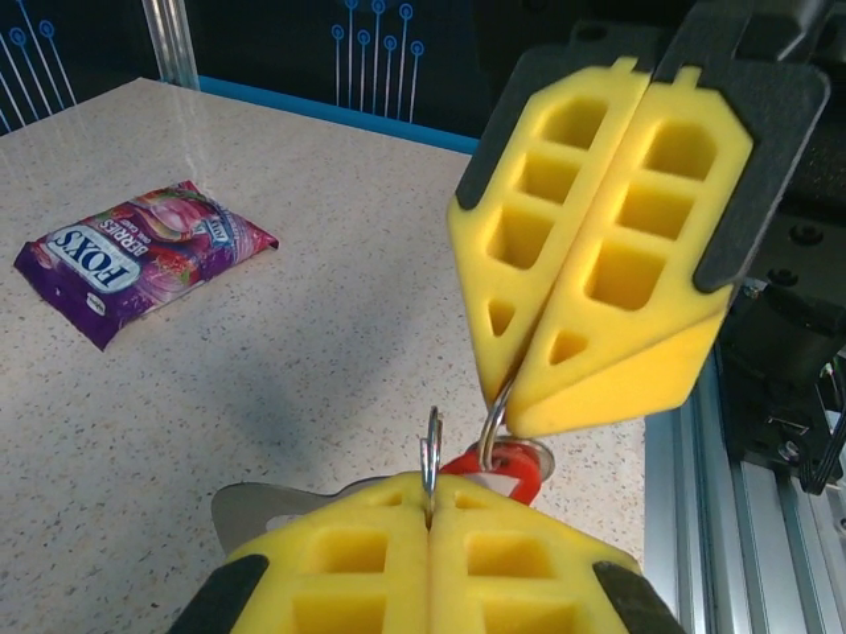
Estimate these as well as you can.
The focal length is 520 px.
To slide the small red key tag at x=516, y=461 toward the purple snack packet at x=107, y=270, which way do I push it, right or left, from the camera's view?
left

Reading the photo as a north-up map, which of the small red key tag at x=516, y=461 or the purple snack packet at x=107, y=270 would you reach first when walking in from its southern edge?
the small red key tag

Looking through the camera, which side of the purple snack packet at x=107, y=270 does the small red key tag at x=516, y=461 not sit on, left or right?
left

